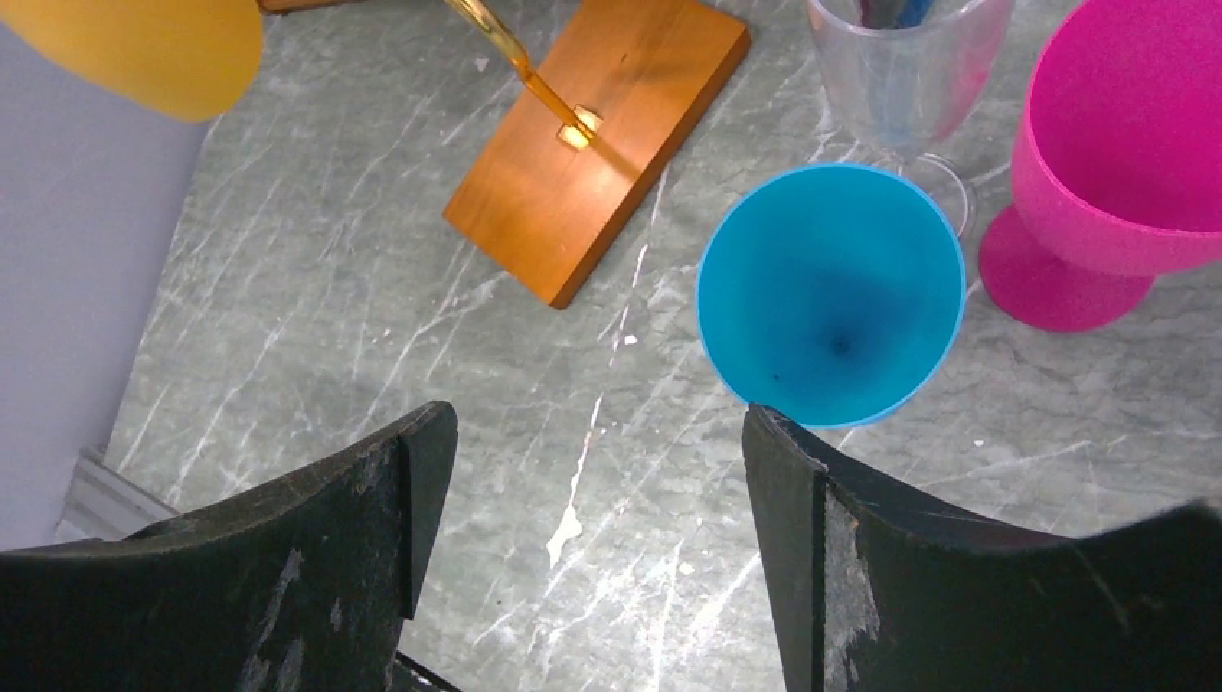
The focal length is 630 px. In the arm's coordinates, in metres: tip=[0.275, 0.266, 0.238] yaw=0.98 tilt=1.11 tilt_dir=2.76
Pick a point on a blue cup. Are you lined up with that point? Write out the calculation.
Blue cup: pixel (829, 277)
Where the gripper would land, going straight down: (776, 449)
Offset right in the picture ≈ 0.043 m
Offset up in the picture ≈ 0.066 m
Picture right, in the arm's axes = (cos(yaw), sin(yaw)) = (cos(0.98), sin(0.98)) = (0.557, 0.830)
Picture up, in the arm's axes = (-sin(yaw), cos(yaw)) = (-0.830, 0.557)
Move = offset right × picture right + offset up × picture up = 0.043 × (0.557, 0.830) + 0.066 × (-0.830, 0.557) = (-0.031, 0.072) m
New position = tip + move = (0.275, 0.266) + (-0.031, 0.072) = (0.244, 0.338) m
Length of the move = √((-0.031)² + 0.072²) = 0.078 m
Lined up (within 0.02 m)? 0.078 ≥ 0.02, so no
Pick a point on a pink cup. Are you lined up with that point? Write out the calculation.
Pink cup: pixel (1108, 222)
Where the gripper would land, going straight down: (776, 449)
Offset right in the picture ≈ 0.122 m
Offset up in the picture ≈ 0.054 m
Picture right, in the arm's axes = (cos(yaw), sin(yaw)) = (cos(0.98), sin(0.98)) = (0.557, 0.830)
Picture up, in the arm's axes = (-sin(yaw), cos(yaw)) = (-0.830, 0.557)
Move = offset right × picture right + offset up × picture up = 0.122 × (0.557, 0.830) + 0.054 × (-0.830, 0.557) = (0.023, 0.131) m
New position = tip + move = (0.275, 0.266) + (0.023, 0.131) = (0.298, 0.397) m
Length of the move = √(0.023² + 0.131²) = 0.133 m
Lined up (within 0.02 m)? 0.133 ≥ 0.02, so no
